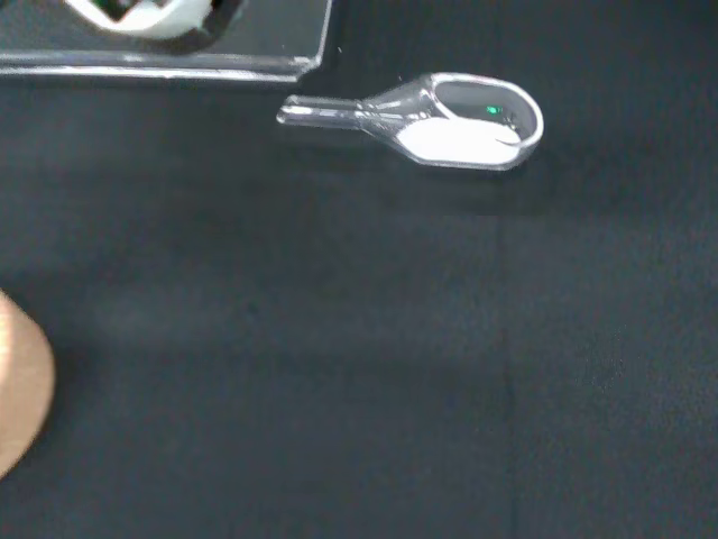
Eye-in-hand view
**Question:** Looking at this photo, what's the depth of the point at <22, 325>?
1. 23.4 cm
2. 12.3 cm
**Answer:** 1

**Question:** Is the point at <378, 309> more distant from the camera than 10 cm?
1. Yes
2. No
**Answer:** 1

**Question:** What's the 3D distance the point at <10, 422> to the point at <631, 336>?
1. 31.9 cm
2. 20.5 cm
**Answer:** 2

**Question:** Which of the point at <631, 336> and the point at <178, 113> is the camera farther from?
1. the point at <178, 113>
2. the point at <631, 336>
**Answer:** 1

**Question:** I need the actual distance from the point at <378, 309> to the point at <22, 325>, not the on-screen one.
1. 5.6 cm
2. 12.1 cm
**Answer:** 2

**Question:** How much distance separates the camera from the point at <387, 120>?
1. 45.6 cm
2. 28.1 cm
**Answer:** 2

